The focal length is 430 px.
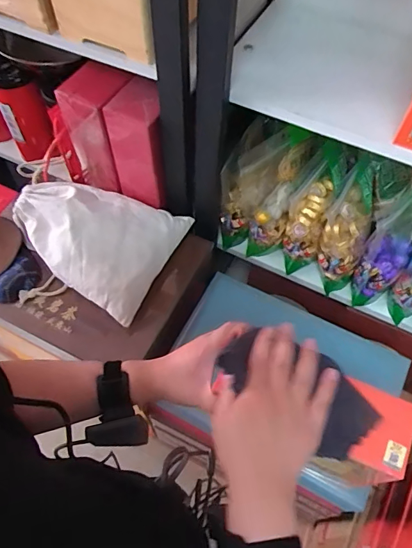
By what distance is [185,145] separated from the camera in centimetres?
67.7

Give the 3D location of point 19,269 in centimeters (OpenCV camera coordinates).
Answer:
(-29.9, -0.8, 69.7)

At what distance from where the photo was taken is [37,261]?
731 millimetres

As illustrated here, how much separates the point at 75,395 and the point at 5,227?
0.385 meters

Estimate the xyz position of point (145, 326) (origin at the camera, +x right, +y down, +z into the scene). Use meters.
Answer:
(-0.097, 0.083, 0.693)

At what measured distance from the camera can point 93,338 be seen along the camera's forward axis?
68.6 cm

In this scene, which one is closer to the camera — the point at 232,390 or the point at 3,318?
the point at 232,390

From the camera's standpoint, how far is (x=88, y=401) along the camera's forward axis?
0.509 m

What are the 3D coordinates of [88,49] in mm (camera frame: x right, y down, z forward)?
(-161, -309, 597)

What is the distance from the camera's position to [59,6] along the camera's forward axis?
560mm

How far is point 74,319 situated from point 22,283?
10.3cm

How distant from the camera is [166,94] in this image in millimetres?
610

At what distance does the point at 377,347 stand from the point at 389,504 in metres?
0.254

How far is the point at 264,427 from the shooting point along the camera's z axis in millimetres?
414

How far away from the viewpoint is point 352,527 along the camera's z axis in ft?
2.505

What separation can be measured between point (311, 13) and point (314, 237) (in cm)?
33.5

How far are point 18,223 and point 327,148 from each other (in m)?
0.521

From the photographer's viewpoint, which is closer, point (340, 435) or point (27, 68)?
point (340, 435)

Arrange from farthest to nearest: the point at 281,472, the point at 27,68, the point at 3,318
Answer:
1. the point at 27,68
2. the point at 3,318
3. the point at 281,472

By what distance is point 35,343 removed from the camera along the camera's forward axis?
685 millimetres

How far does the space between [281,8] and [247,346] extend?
1.648ft

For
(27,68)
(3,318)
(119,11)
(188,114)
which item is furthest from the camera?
(27,68)
